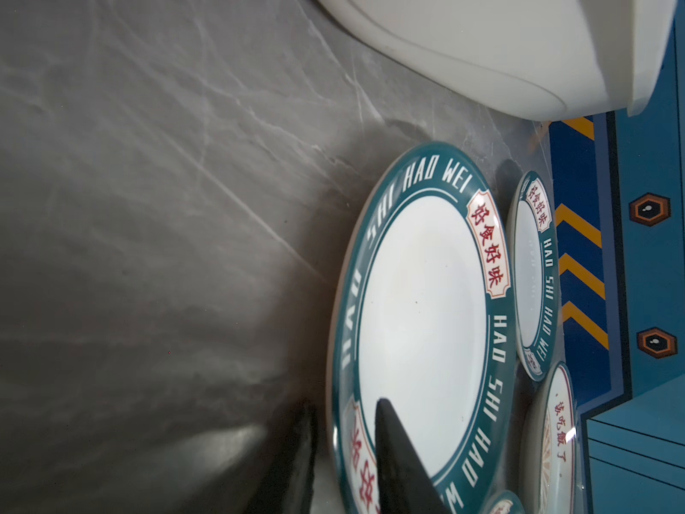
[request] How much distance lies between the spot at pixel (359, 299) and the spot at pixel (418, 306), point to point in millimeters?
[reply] 60
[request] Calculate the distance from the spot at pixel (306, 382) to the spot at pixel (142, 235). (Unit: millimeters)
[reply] 65
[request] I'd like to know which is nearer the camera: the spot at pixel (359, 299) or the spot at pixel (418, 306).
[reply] spot at pixel (359, 299)
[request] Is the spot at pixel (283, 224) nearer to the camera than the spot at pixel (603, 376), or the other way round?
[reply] spot at pixel (283, 224)
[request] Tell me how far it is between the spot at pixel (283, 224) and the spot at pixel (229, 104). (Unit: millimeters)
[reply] 36
